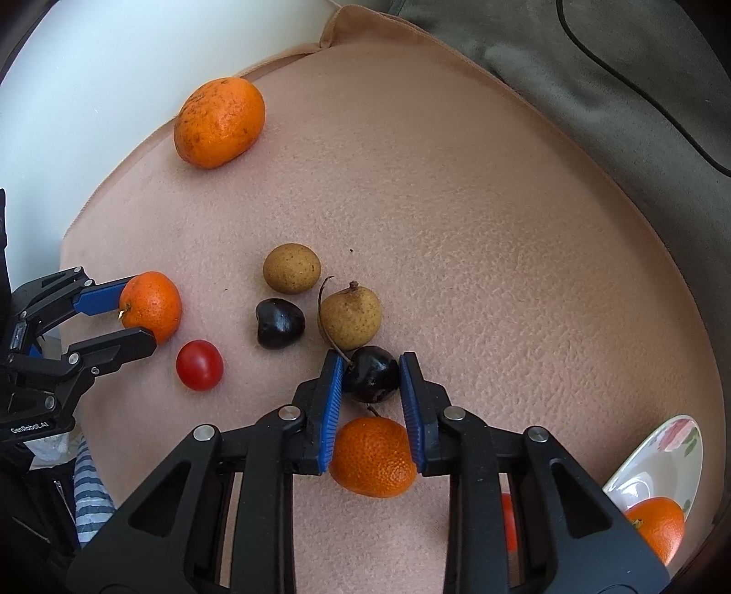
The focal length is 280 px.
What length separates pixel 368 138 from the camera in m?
0.165

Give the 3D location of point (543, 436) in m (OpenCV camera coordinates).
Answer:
(0.051, 0.042, 0.061)

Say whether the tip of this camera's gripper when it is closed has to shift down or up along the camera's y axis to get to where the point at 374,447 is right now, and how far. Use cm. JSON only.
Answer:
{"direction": "down", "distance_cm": 2.0}

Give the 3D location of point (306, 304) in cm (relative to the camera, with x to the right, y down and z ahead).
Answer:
(-3.0, 0.8, 13.6)

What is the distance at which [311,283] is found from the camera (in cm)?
13.1

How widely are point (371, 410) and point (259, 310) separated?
68 mm

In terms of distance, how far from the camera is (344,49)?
0.672ft

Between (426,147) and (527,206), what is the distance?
0.073 m

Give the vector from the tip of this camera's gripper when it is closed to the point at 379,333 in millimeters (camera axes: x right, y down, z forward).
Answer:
(4, -16, 1)

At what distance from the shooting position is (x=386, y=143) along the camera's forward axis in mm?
163

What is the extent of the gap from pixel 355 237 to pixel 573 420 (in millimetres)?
154

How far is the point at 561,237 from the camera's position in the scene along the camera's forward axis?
0.136 meters

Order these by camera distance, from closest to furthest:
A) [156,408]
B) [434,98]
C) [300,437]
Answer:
[300,437], [156,408], [434,98]

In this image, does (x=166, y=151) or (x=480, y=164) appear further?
(x=166, y=151)

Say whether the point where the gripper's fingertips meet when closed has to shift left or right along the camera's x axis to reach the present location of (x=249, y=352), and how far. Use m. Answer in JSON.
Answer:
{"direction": "left", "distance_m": 0.060}

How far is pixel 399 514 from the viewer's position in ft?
0.329

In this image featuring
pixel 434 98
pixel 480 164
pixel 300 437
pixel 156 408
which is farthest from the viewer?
pixel 434 98

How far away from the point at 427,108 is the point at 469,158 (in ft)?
0.182

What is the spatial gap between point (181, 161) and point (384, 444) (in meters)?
0.239

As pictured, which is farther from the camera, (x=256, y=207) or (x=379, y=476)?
(x=256, y=207)

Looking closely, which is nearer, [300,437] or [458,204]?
[300,437]

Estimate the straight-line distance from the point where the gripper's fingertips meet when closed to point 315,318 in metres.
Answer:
0.035

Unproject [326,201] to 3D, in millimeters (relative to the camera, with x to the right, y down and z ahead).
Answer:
(-23, -49, 152)

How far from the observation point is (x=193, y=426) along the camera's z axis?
11.6cm

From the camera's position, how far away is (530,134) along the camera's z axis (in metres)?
0.159

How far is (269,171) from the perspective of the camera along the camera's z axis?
163 millimetres

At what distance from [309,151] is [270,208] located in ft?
0.157
